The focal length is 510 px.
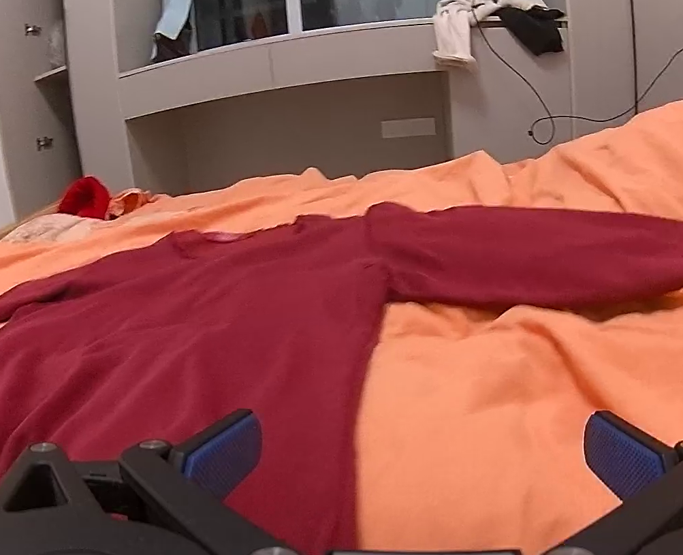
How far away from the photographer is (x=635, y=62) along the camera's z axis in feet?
5.193

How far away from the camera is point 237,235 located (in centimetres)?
59.1

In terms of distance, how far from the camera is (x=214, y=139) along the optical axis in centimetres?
242.4

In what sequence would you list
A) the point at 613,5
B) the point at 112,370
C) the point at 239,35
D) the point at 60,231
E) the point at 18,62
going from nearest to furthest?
the point at 112,370 < the point at 60,231 < the point at 613,5 < the point at 18,62 < the point at 239,35

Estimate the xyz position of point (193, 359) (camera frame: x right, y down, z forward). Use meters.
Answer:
(-0.096, 0.052, 0.316)

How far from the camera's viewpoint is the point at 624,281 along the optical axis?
0.338m

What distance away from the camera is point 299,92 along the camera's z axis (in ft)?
7.559

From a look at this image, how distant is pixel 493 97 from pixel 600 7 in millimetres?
578

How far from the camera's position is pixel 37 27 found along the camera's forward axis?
1909 mm

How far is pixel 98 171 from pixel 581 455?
2250mm

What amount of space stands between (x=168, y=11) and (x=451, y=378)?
230.9 cm

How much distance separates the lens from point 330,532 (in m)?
0.172

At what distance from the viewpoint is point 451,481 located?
192mm

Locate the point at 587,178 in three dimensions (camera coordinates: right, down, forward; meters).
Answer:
(0.281, -0.118, 0.531)

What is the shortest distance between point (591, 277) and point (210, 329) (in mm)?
289

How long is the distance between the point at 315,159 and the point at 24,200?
1421mm

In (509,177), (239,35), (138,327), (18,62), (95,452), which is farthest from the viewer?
(239,35)

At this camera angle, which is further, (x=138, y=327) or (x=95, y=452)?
(x=138, y=327)

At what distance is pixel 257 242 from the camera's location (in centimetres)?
56.7

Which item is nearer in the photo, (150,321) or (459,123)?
(150,321)

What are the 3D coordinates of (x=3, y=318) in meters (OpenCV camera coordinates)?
(-0.384, 0.040, 0.476)

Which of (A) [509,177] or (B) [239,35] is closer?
(A) [509,177]

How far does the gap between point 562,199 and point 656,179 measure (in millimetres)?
105
